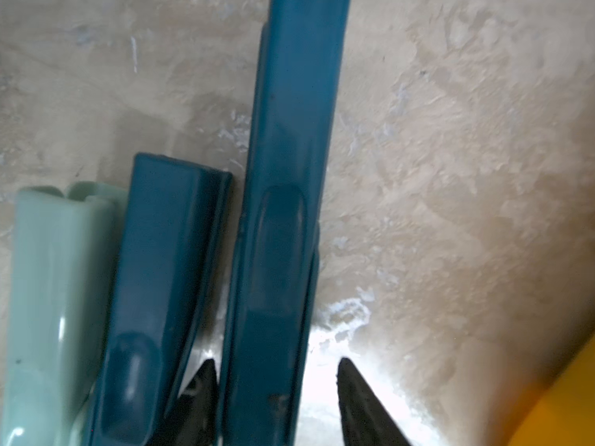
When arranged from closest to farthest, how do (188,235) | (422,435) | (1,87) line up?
(188,235)
(1,87)
(422,435)

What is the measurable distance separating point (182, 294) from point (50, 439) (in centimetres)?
5.9

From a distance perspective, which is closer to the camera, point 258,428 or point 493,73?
point 258,428

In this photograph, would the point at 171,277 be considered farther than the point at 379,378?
No

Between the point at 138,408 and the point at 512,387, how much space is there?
147 mm

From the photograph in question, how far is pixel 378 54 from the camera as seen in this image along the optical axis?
0.10 m

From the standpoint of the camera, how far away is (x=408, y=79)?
0.10m

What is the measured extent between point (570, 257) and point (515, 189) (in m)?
0.04

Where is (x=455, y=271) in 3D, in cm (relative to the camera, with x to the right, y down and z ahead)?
(6.4, 1.9, 11.2)

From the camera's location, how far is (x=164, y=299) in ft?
0.24

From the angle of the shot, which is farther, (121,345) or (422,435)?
(422,435)

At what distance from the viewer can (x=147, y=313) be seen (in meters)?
0.07

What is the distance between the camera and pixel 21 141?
0.10m

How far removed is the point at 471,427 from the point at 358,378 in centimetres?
7.9

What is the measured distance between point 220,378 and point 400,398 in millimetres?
82

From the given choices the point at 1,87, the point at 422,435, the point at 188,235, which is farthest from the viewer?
the point at 422,435

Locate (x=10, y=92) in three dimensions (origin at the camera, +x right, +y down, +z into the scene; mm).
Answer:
(-112, -48, 96)

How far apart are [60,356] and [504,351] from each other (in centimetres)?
16.2

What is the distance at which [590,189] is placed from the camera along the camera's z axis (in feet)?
0.36

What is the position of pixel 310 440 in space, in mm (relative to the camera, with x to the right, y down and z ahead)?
(5, 90, 118)

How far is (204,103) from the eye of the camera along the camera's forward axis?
100 mm

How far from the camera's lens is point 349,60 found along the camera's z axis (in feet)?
0.33

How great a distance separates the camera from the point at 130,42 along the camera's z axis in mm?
96
